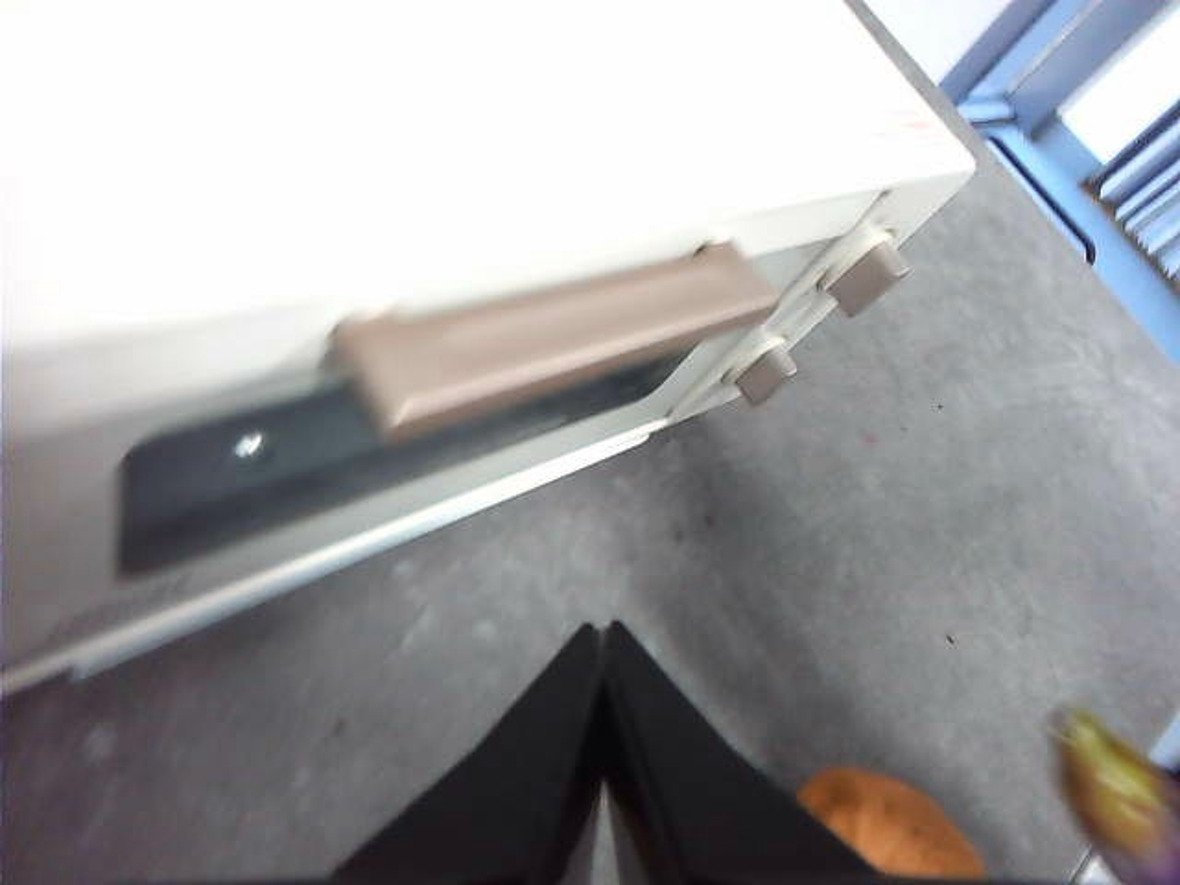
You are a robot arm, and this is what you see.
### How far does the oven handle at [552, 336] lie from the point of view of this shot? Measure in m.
0.207 metres, roughly.

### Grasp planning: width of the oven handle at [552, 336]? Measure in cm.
Maybe 2.7 centimetres.

